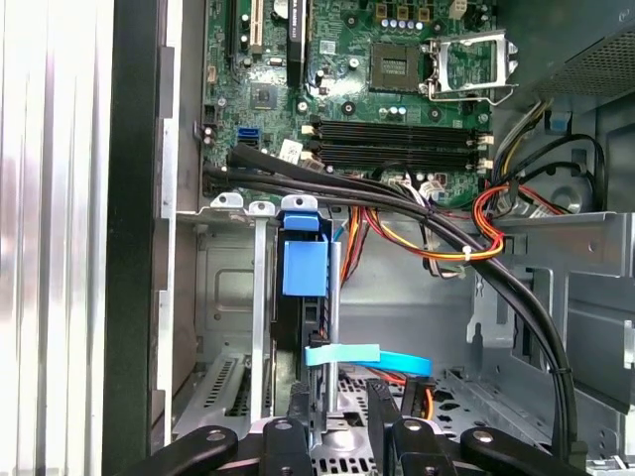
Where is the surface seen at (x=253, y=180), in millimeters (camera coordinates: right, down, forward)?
(-43, -41, 264)

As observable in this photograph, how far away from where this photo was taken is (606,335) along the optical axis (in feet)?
0.696

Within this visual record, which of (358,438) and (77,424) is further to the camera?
(77,424)

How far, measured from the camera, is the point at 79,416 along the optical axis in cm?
33.2

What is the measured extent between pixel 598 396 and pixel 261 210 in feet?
0.707

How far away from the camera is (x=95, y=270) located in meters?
0.332

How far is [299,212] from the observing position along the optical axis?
0.623 ft

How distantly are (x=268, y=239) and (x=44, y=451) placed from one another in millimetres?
310

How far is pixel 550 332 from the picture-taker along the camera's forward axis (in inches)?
8.97

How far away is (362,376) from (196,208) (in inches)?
7.79

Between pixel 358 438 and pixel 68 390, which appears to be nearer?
pixel 358 438

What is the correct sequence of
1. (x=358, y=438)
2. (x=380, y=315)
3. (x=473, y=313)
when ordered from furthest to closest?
(x=380, y=315)
(x=473, y=313)
(x=358, y=438)

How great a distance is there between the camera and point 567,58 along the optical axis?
260mm

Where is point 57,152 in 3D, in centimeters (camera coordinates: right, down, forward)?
(-22.1, -7.6, 32.9)

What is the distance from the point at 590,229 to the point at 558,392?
95 mm

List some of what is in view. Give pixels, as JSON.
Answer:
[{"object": "blue flat cable", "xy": [367, 358]}]

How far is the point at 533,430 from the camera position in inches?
9.68

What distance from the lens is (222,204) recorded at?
0.607 ft
